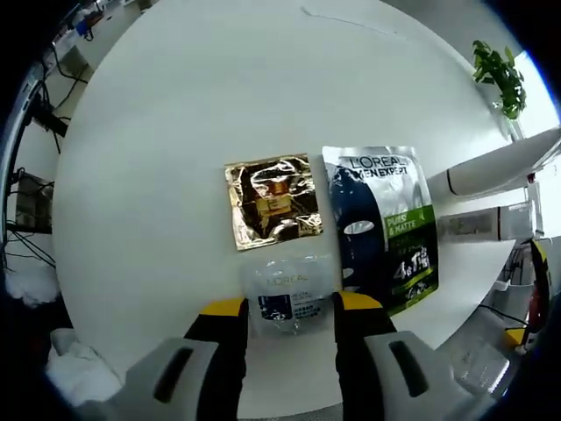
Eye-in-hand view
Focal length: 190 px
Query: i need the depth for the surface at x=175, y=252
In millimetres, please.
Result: Approximately 122 mm.
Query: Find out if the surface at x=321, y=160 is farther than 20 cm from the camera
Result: No.
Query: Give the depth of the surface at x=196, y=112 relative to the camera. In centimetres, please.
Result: The surface at x=196, y=112 sits about 13.8 cm away.
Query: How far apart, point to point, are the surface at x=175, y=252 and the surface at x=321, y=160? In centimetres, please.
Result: approx 13.5 cm
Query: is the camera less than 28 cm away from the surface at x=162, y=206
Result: Yes.
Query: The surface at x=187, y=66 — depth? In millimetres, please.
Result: Somewhere near 145 mm.
